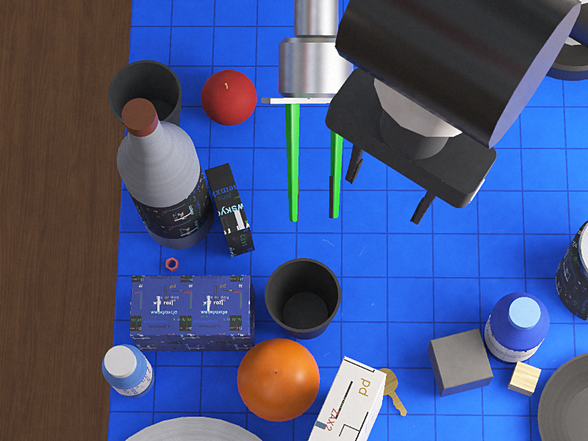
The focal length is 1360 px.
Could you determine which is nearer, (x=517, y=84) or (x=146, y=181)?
(x=517, y=84)

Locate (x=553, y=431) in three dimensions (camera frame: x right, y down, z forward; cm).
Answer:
(26.3, 21.3, 138.0)

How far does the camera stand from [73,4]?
2.33m

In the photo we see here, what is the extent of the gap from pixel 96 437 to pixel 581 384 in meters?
0.94

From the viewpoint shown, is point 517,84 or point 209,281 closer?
point 517,84

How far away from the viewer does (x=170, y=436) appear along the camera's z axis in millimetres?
1390

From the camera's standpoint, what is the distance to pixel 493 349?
1389mm

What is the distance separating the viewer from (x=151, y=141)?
1.22 metres

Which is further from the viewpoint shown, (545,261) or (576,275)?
(545,261)

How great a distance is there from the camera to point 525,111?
4.911ft

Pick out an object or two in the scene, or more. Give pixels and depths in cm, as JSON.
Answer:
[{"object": "cube", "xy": [459, 362], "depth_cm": 136.6}]

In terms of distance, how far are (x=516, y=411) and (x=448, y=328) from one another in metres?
0.11

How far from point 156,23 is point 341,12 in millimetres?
209

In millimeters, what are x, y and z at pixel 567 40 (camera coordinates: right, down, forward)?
(296, -195, 1474)

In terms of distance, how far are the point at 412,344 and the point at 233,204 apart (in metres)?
0.24

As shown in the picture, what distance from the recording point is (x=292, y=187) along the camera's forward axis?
131.2 cm

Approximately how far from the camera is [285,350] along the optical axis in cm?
135.6

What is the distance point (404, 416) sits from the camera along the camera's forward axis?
1.40 meters
